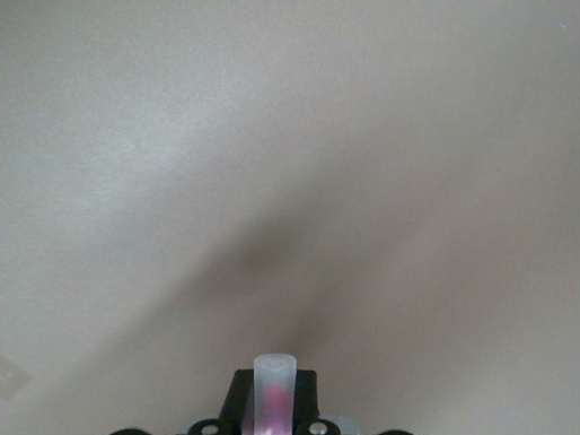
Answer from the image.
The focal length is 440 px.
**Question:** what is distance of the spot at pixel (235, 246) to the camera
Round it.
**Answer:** Close to 10 in.

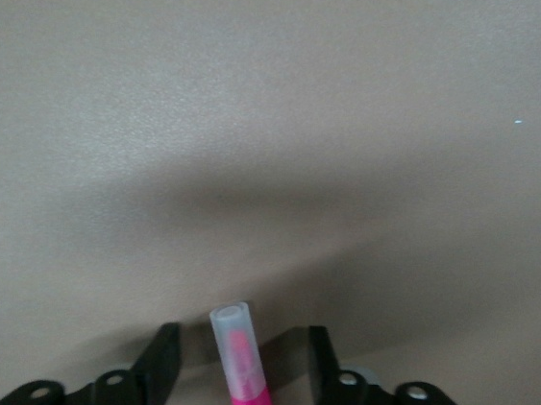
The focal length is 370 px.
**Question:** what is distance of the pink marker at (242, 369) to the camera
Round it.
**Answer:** Close to 5 in.

